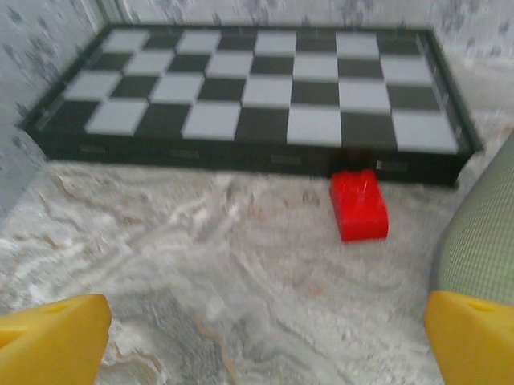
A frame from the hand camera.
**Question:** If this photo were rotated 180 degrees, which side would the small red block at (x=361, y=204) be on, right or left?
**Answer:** left

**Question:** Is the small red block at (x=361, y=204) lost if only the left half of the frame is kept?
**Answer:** yes

